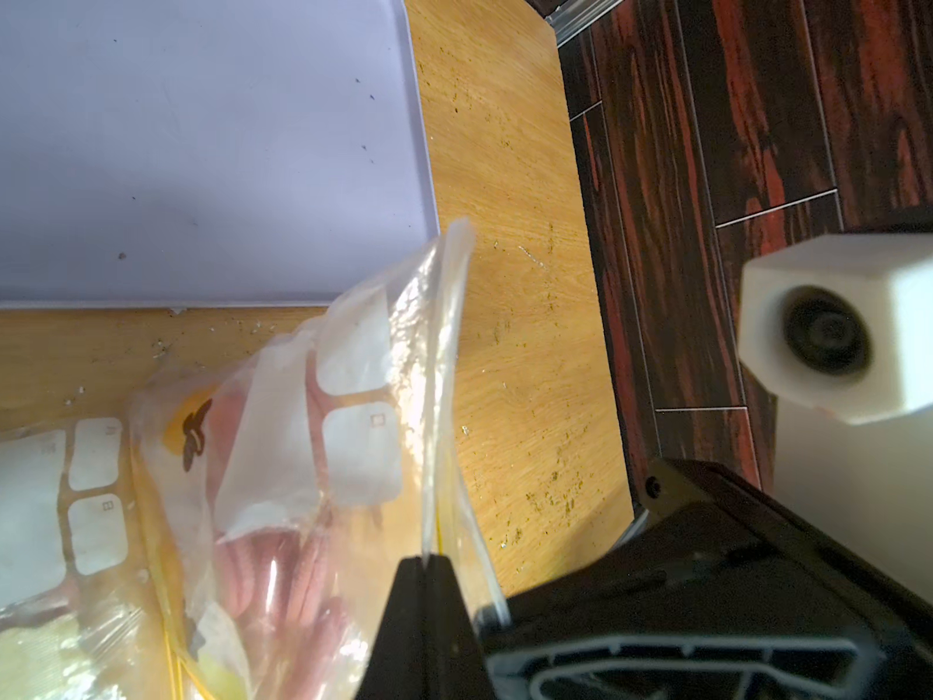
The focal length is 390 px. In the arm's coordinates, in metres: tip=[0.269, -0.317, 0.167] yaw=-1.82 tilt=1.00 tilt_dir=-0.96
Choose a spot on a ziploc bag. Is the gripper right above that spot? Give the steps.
Ziploc bag: pixel (0, 599)
Spot straight below the gripper: (203, 509)
Error right in the picture ≈ -0.069 m
Error up in the picture ≈ -0.020 m
Picture right, in the arm's axes = (cos(yaw), sin(yaw)) = (cos(-1.82), sin(-1.82)) = (-0.247, -0.969)
Picture up, in the arm's axes = (-sin(yaw), cos(yaw)) = (0.969, -0.247)
Move = error right × picture right + error up × picture up = -0.069 × (-0.247, -0.969) + (-0.020) × (0.969, -0.247) = (-0.002, 0.072) m
Target = tip + move = (0.269, -0.317) + (-0.002, 0.072) = (0.267, -0.245) m
Distance to move = √((-0.002)² + 0.072²) = 0.072 m
Lined up (within 0.02 m)? 0.072 ≥ 0.02, so no
